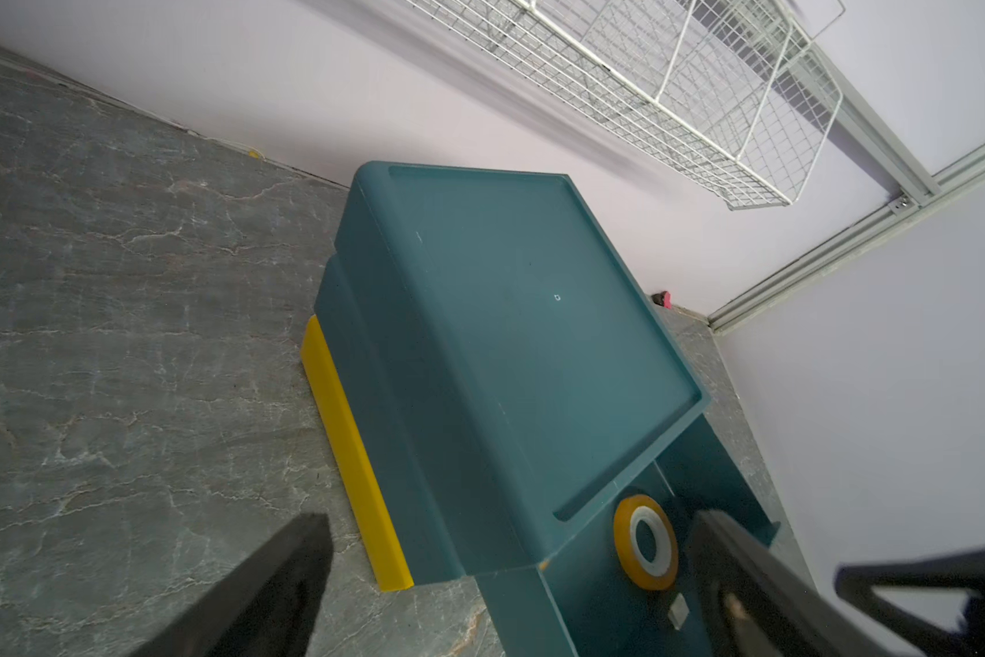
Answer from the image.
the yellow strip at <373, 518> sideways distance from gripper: left: 3.8 inches
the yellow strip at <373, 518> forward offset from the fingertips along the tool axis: 5.1 inches
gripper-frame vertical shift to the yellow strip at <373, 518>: down: 6.6 inches
